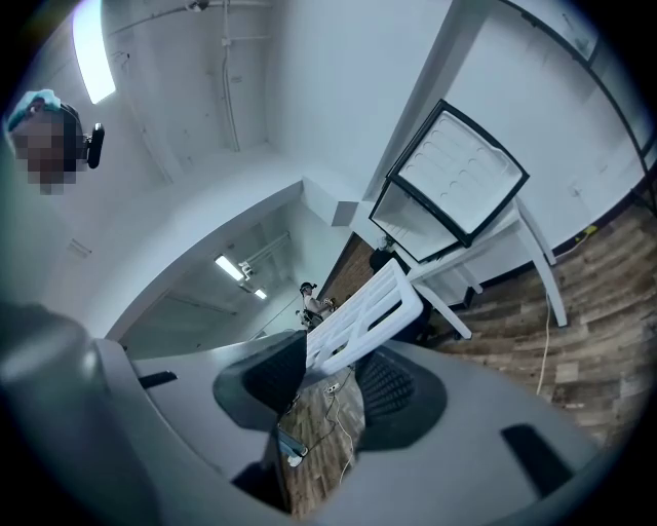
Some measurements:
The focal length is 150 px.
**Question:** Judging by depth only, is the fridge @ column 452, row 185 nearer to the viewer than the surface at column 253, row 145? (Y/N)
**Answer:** Y

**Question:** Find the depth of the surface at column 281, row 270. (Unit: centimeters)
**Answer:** I'd estimate 449.8 cm.

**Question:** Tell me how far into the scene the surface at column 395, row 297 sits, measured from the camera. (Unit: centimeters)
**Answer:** 9.4 cm or so.

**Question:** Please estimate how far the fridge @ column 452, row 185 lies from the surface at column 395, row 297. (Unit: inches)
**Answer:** The distance is about 25.3 in.

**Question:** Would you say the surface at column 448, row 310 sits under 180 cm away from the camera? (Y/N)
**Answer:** Y

